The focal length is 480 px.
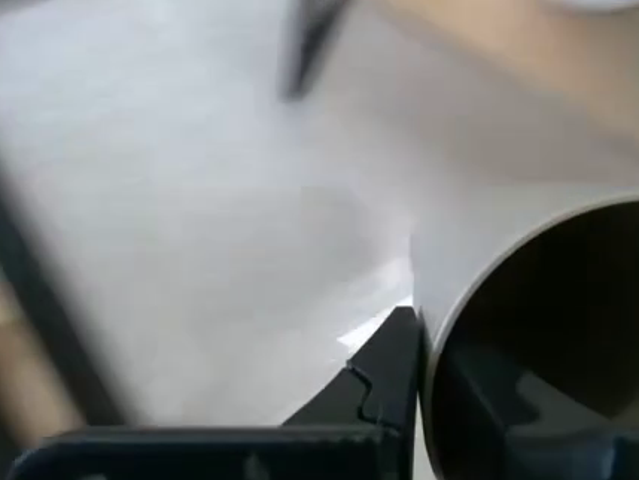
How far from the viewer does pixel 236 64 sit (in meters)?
0.327

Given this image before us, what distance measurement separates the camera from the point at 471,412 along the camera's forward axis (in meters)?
0.067

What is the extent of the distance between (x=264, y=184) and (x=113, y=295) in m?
0.115

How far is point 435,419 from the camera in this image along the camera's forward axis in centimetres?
8.6

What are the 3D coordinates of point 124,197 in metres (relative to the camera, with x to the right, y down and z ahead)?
(-0.120, -0.026, 0.315)

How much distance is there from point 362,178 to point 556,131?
0.156 m

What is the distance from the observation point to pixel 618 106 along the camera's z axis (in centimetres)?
22.5

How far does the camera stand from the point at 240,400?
31.5 centimetres

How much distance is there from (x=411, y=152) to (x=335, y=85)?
0.070m

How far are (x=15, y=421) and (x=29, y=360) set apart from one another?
0.117 feet

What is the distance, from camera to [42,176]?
31.0 centimetres

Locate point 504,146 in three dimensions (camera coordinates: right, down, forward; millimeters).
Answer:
(137, -69, 344)

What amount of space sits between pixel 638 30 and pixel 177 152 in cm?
27.1

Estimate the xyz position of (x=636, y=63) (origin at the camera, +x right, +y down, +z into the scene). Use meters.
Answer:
(0.160, -0.090, 0.226)

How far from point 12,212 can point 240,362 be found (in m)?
0.162

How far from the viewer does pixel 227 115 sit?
0.324 m

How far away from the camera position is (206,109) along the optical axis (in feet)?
1.060

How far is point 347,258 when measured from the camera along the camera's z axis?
1.073 ft
